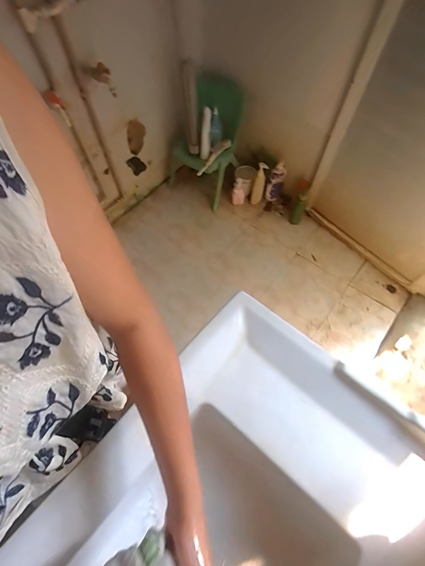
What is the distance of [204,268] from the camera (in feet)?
4.697

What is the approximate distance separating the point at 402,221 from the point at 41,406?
5.053ft

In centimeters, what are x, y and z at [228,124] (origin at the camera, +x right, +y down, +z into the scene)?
(8.3, -81.4, 144.3)

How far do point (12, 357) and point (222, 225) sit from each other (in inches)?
56.47

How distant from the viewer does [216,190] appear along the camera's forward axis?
1.621 metres

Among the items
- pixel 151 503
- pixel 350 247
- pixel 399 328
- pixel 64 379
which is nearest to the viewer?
pixel 64 379

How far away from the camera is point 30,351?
0.200 meters

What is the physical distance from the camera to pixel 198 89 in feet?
4.445

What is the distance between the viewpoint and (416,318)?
1285 millimetres

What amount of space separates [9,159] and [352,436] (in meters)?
0.508

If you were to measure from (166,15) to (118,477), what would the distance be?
4.755ft

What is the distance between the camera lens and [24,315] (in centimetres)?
18.4

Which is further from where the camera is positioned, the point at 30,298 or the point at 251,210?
the point at 251,210

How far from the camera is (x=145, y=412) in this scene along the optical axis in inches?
12.21

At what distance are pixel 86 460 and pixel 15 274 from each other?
0.340 m

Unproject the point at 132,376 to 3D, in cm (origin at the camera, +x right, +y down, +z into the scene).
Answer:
(-8.8, 10.3, 31.0)

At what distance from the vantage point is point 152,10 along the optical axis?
1.077 metres

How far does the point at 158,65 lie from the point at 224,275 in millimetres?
957

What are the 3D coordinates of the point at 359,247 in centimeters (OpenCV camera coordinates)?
(74.1, -18.1, 141.8)

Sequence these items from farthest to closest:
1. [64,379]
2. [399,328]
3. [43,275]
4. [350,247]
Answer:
[350,247] > [399,328] > [64,379] > [43,275]

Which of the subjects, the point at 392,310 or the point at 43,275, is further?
the point at 392,310

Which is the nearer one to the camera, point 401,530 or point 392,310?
point 401,530

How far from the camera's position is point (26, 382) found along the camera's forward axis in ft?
0.687
